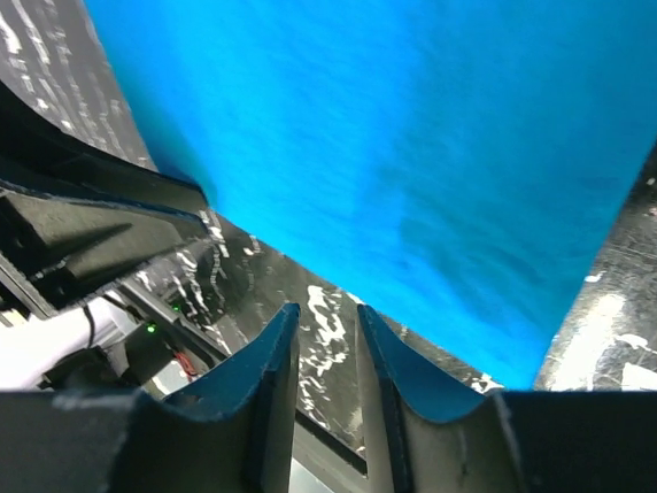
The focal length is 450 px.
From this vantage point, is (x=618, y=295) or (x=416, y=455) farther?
(x=618, y=295)

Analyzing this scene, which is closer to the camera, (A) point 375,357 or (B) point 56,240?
(A) point 375,357

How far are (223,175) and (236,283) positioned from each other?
136 mm

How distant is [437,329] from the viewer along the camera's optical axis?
0.550ft

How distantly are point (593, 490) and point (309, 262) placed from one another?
17.9 centimetres

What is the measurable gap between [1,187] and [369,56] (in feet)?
0.52

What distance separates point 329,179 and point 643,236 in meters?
0.10

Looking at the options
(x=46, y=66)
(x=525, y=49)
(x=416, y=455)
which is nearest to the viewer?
(x=416, y=455)

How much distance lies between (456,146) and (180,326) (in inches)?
18.74

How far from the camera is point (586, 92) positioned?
9.5cm

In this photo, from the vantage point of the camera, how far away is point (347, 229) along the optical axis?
0.17 meters

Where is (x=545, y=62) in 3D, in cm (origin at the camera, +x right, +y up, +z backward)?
(4.7, 4.0, -9.6)

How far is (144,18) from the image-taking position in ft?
0.58

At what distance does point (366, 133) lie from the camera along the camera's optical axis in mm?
139

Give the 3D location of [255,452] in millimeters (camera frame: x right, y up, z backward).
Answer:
(-11, -31, -68)

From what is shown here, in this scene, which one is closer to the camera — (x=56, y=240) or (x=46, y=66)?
(x=56, y=240)

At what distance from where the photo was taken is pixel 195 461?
1.97 inches

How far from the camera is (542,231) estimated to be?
0.390ft

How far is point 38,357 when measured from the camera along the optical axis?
2.611 feet

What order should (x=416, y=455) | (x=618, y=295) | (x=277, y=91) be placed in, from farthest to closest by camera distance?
(x=277, y=91)
(x=618, y=295)
(x=416, y=455)

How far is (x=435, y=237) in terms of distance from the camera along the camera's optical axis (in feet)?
0.48

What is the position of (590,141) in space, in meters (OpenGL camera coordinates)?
(0.059, 0.023, -0.100)
